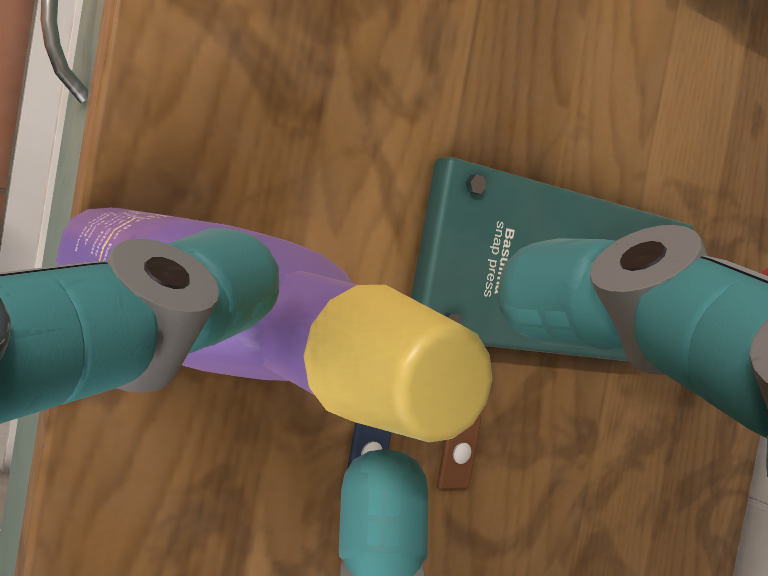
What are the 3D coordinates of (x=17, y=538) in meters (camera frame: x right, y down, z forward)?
(-0.229, 0.156, 0.451)

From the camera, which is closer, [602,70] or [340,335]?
[340,335]

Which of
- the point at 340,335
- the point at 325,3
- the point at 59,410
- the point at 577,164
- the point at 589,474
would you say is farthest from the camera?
the point at 589,474

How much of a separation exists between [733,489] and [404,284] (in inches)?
16.41

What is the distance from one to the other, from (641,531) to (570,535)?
84mm

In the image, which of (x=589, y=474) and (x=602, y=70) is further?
(x=589, y=474)

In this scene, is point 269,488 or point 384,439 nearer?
point 269,488

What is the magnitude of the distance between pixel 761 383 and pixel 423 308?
0.073m

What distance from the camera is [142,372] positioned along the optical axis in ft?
0.394

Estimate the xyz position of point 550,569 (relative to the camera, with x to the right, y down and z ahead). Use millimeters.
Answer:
(125, 211, 541)

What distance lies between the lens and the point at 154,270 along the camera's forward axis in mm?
123

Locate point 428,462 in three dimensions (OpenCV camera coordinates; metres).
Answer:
(0.029, 0.113, 0.467)

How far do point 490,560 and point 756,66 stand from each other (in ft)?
1.472

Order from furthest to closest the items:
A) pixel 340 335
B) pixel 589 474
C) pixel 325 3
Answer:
pixel 589 474
pixel 325 3
pixel 340 335

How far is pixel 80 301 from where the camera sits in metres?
0.107

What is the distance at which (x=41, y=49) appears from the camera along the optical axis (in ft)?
3.329

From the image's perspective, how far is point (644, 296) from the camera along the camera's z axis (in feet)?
0.395

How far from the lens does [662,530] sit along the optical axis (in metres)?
0.608

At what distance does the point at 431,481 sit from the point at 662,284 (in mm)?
373

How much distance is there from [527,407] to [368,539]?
35.6 centimetres

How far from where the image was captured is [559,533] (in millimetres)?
541

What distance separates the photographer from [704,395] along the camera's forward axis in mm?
110

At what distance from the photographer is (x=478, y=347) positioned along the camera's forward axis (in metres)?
0.146
